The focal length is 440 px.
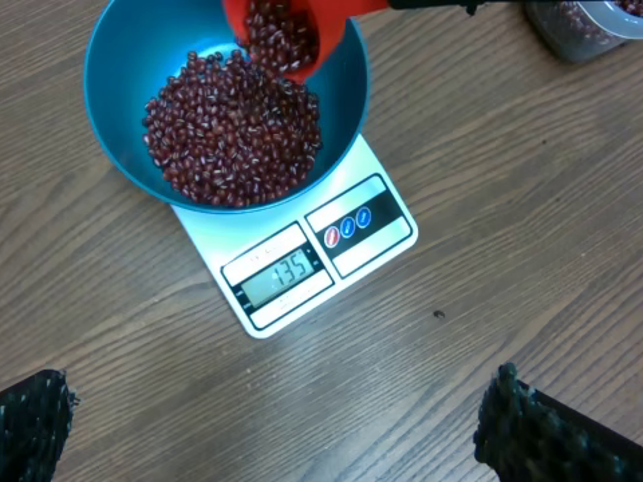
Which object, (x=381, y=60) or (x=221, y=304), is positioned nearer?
(x=221, y=304)

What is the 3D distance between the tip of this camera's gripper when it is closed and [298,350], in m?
0.241

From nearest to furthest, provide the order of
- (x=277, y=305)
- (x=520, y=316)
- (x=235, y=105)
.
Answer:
(x=235, y=105) → (x=277, y=305) → (x=520, y=316)

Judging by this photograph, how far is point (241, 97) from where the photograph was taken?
0.299 m

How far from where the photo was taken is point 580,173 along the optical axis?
0.387 m

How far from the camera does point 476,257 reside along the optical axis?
36.2cm

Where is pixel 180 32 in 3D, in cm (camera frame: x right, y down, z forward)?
(-10.0, -14.7, 29.9)

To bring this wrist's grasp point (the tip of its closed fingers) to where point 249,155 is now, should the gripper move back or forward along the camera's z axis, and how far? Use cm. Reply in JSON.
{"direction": "forward", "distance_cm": 19.3}

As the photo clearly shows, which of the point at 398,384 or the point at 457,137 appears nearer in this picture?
the point at 398,384

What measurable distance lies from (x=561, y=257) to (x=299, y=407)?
0.245 metres

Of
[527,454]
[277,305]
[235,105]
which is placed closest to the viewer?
[527,454]

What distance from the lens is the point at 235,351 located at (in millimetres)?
324

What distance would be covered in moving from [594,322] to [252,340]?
274mm

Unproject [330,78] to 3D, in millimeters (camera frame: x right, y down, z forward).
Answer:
(5, -113, 305)

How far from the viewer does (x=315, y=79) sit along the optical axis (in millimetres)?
315

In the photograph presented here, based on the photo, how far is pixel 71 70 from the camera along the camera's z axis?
0.340 m

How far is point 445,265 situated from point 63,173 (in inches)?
12.28

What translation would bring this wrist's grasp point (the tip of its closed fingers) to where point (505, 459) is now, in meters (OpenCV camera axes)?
(0.046, 0.010, -0.005)

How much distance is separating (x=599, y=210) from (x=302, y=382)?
11.25 inches

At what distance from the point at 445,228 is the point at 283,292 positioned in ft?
0.471

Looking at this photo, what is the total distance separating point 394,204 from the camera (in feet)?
1.115

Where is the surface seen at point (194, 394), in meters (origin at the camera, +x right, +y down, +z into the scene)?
(-0.094, 0.114, 0.315)

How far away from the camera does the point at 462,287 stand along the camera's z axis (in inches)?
14.05

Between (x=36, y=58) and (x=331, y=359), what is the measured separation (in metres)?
0.342

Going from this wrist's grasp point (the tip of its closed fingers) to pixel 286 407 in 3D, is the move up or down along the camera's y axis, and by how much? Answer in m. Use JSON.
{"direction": "down", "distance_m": 0.090}

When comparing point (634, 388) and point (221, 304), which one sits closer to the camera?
point (221, 304)

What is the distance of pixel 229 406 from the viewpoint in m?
0.317
